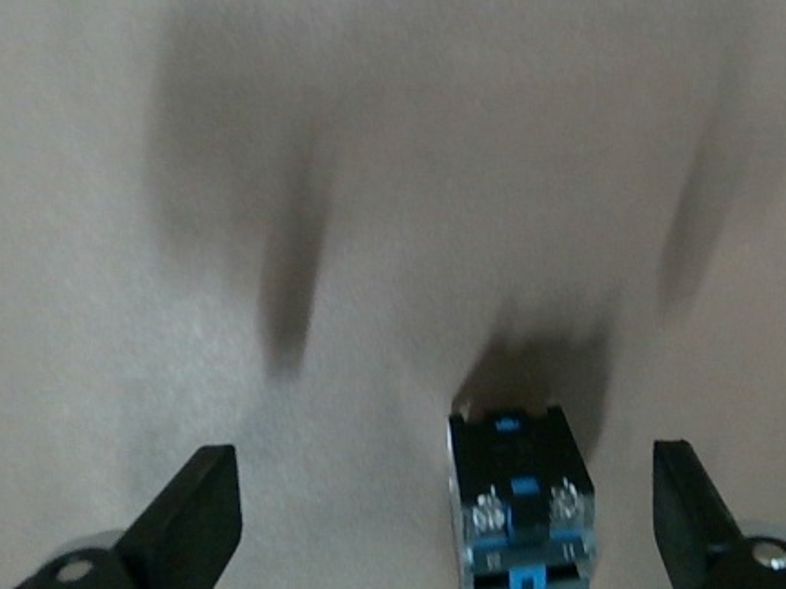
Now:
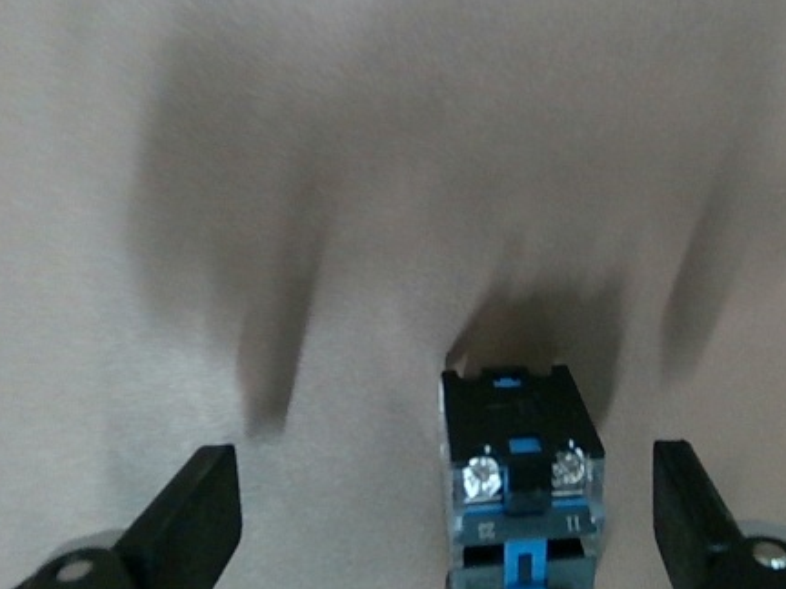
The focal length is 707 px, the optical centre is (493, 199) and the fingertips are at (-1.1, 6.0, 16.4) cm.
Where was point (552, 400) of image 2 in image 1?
[547, 441]
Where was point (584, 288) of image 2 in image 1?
[574, 337]
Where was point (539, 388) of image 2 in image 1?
[536, 429]
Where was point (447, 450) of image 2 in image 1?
[456, 487]
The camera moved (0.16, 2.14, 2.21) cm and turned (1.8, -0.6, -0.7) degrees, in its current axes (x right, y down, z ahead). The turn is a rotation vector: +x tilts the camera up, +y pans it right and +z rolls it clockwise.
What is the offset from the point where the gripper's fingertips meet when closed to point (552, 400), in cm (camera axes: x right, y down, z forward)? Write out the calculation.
In image 1: (547, 441)
Lens distortion: small
With the camera's turn undone = (547, 441) rotated by (-1.8, 0.6, 0.7) degrees = (552, 467)
Shift in y = 467 - 400 = 67 px
Pixels from centre = 467 - 199 = 268 px
Depth = (focal length * move down - pixels from centre * move ahead) / shift = (707 * 2.14 - 268 * 2.21) / 67 = (1512.98 - 592.28) / 67 = 920.7 / 67 = 13.7 cm
Right of the camera = (x - centre x) * depth / focal length = (552 - 493) * 13.7 / 707 = 1.1 cm
Down from the camera = (y - centre y) * depth / focal length = (400 - 199) * 13.7 / 707 = 3.9 cm
Offset = (right, down, depth) - fingertips = (1.1, 3.9, 13.7) - (-1.1, 6.0, 16.4) = (2.2, -2.1, -2.7) cm
Between the fingers? no
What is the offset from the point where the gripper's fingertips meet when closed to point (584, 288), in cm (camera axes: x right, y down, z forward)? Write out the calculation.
In image 1: (574, 337)
Lens distortion: small
With the camera's turn undone = (574, 337) rotated by (-1.8, 0.6, 0.7) degrees = (580, 361)
Shift in y = 361 - 288 = 73 px
Pixels from centre = 361 - 199 = 162 px
Depth = (focal length * move down - pixels from centre * move ahead) / shift = (707 * 2.14 - 162 * 2.21) / 73 = (1512.98 - 358.02) / 73 = 1154.96 / 73 = 15.8 cm
Right of the camera = (x - centre x) * depth / focal length = (584 - 493) * 15.8 / 707 = 2.0 cm
Down from the camera = (y - centre y) * depth / focal length = (288 - 199) * 15.8 / 707 = 2.0 cm
Offset = (right, down, depth) - fingertips = (2.0, 2.0, 15.8) - (-1.1, 6.0, 16.4) = (3.1, -4.0, -0.6) cm
Between the fingers? no
